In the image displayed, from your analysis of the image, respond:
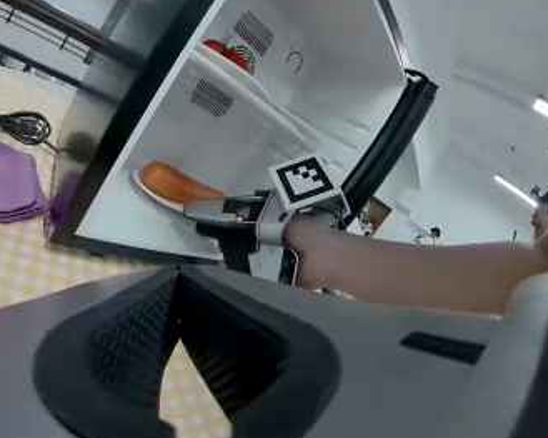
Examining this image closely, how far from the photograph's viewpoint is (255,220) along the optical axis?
304mm

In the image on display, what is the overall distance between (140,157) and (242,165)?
0.233m

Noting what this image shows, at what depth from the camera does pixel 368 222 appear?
623.1 cm

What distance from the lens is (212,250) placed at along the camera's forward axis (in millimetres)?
368

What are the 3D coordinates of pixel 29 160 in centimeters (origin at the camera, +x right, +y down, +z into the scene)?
(-32.2, -5.9, 22.6)

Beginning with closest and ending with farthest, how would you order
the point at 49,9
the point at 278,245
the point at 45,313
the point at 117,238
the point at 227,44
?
1. the point at 45,313
2. the point at 117,238
3. the point at 278,245
4. the point at 227,44
5. the point at 49,9

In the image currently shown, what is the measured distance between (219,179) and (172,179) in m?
0.203

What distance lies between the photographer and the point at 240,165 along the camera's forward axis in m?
0.549

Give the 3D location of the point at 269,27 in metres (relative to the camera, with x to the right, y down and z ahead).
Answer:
(0.014, -0.326, 0.366)

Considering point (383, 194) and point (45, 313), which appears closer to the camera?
point (45, 313)

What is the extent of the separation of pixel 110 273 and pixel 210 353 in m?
0.217

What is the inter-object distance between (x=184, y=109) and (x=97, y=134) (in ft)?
0.811

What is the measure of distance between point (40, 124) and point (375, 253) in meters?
0.519

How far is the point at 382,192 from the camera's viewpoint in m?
6.038

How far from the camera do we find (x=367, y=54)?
14.24 inches

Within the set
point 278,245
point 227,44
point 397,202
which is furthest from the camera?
point 397,202

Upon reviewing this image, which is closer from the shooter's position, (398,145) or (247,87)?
(247,87)

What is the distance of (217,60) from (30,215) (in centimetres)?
26.7

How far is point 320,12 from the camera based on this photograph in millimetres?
306

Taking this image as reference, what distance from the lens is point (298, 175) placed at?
0.302 metres

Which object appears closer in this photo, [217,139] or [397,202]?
[217,139]

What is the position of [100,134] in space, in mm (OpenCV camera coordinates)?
(-133, -62, 156)

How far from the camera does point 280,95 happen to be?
0.484 metres
